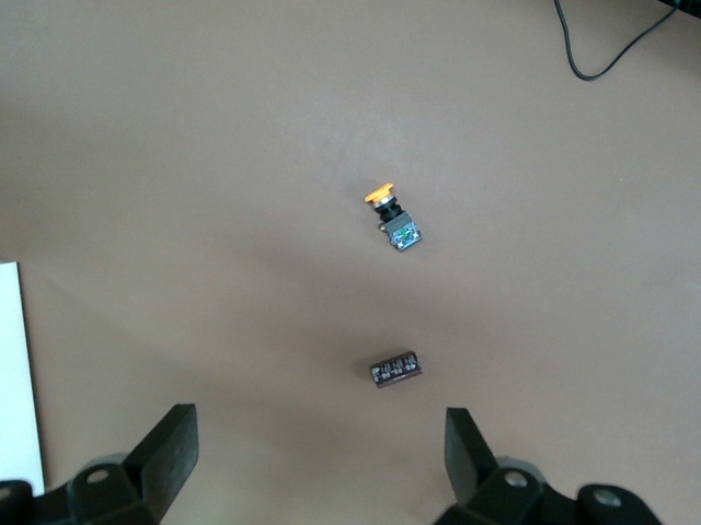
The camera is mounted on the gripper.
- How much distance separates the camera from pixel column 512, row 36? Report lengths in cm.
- Estimated at 50.1 centimetres.
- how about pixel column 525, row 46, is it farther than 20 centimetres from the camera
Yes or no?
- Yes.
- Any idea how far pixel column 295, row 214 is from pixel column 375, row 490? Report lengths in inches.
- The distance is about 15.7 inches.
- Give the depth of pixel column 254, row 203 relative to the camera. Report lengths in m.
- It's 0.543 metres away.
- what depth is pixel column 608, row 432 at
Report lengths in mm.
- Maybe 565 millimetres.
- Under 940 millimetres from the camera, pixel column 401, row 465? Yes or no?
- Yes.
